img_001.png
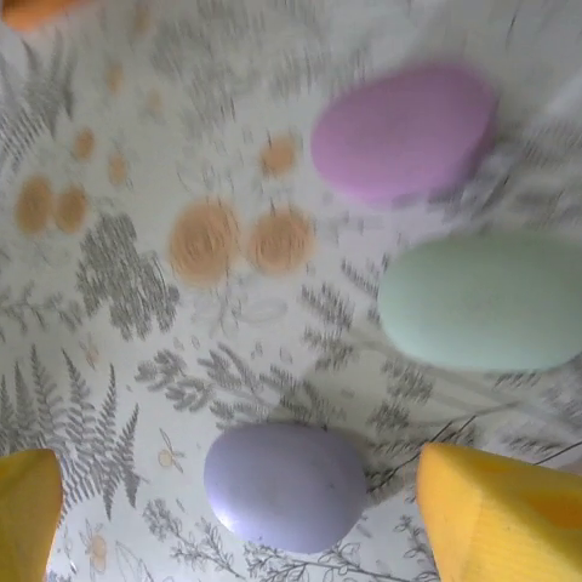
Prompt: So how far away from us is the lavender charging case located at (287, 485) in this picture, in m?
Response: 0.16 m, roughly.

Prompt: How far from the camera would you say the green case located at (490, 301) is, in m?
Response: 0.13 m, roughly.

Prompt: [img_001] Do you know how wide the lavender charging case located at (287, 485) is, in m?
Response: 0.04 m wide.

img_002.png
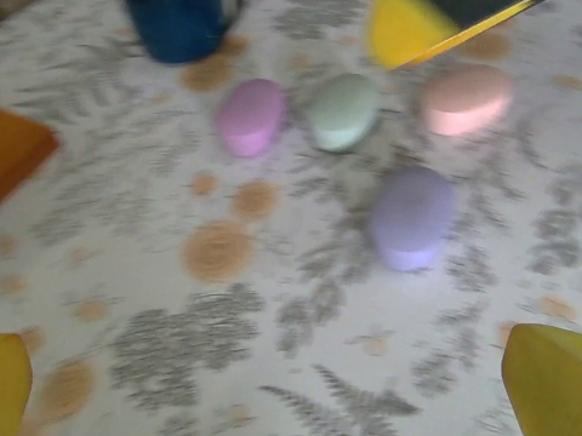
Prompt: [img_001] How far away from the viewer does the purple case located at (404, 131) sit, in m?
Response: That's 0.15 m.

